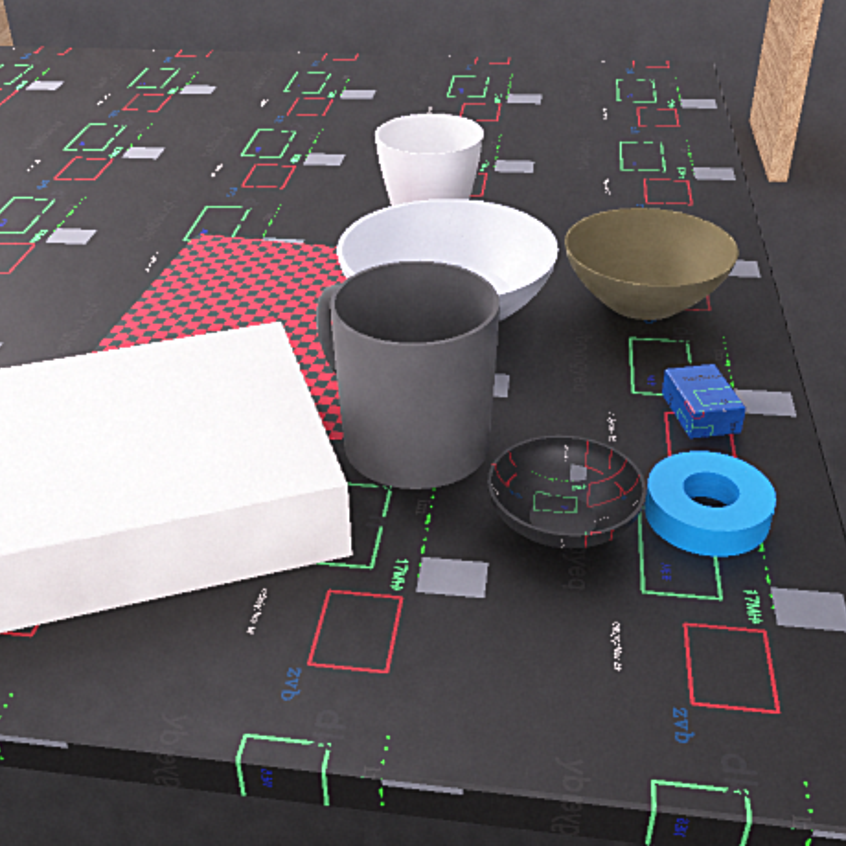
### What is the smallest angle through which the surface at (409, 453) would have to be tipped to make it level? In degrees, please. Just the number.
88

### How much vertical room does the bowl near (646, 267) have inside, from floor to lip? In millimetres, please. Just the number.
45

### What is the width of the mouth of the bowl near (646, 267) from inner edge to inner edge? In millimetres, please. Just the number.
124

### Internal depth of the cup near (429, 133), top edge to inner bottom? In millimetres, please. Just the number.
83

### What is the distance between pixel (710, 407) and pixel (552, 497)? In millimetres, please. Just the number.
126

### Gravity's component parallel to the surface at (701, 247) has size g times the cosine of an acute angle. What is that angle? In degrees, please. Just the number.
32

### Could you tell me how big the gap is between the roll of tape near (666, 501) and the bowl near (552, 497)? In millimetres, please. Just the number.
6

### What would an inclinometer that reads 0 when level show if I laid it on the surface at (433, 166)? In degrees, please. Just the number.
83

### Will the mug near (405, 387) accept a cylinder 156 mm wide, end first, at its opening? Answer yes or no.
No.

